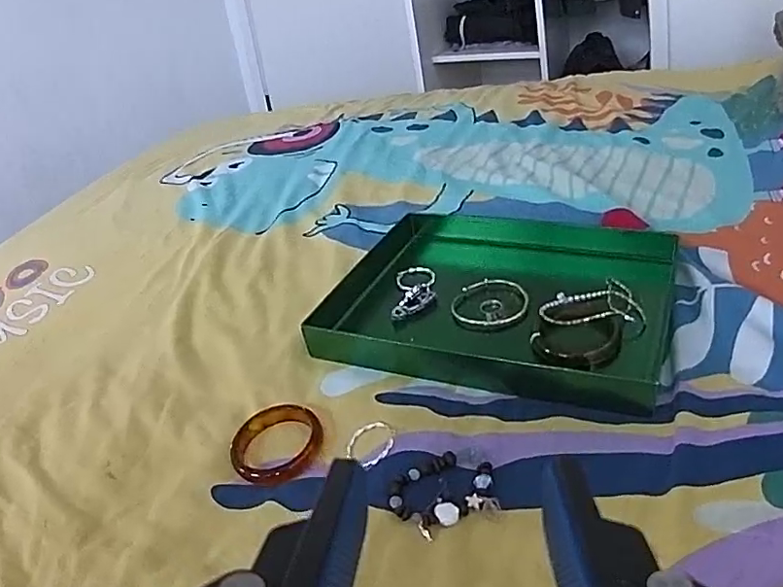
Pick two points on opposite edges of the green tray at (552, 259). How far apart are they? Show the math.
Physical span ≈ 31.0 cm
Edge pixels: (334, 288), (669, 325)
Apparent span = √((669 - 334)² + (325 - 288)²) = 337 px
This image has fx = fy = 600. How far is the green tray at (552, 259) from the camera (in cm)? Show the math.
Depth = focal length · physical span / apparent span = 600 · 31.0 / 337 = 55.2 cm
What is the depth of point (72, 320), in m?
0.64
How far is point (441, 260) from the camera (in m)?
0.63
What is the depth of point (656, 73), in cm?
121.8
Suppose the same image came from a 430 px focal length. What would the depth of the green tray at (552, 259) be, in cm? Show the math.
Depth = focal length · physical span / apparent span = 430 · 31.0 / 337 = 39.6 cm
